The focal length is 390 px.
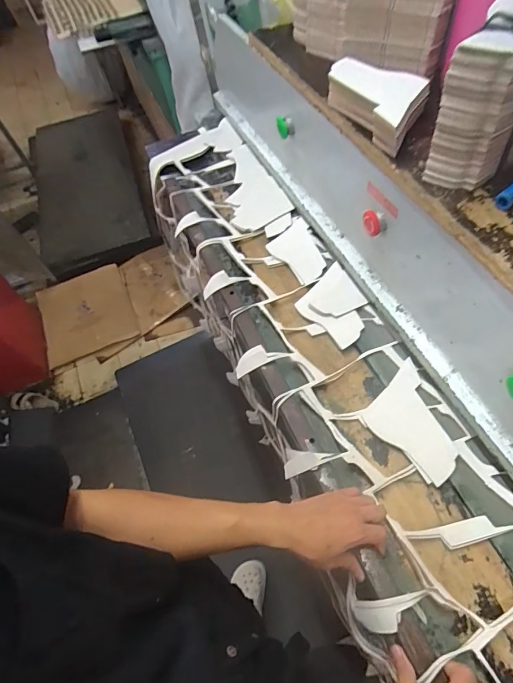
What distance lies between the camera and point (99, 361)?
2214mm

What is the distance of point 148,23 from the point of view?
1.96m

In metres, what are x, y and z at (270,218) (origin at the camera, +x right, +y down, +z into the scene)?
(0.036, -0.278, 0.918)

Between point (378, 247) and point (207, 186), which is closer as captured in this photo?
point (378, 247)

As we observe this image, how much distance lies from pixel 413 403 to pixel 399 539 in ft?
0.68

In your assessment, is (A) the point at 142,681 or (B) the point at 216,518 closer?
(A) the point at 142,681

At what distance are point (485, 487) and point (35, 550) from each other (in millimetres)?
537

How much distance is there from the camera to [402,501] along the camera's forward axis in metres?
0.54

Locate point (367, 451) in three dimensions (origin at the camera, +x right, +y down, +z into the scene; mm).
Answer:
(173, 171, 583)

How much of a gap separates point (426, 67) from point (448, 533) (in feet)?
2.26

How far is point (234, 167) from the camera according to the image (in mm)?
1094

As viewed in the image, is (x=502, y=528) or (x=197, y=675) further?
(x=502, y=528)

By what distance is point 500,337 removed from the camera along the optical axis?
21.00 inches

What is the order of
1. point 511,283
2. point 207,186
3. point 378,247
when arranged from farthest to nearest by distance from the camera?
point 207,186 > point 378,247 > point 511,283

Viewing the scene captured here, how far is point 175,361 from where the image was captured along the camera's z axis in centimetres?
191.8

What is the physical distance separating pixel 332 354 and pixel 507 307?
0.940 feet

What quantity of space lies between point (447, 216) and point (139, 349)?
1965 mm

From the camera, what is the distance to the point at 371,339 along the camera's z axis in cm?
68.8

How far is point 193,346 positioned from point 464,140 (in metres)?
1.56

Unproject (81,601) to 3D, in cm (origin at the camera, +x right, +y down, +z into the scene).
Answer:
(-12.5, 18.9, 28.8)

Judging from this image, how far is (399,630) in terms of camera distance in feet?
1.44

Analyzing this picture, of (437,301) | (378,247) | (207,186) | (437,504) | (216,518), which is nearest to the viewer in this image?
(216,518)

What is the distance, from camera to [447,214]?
45.5 cm
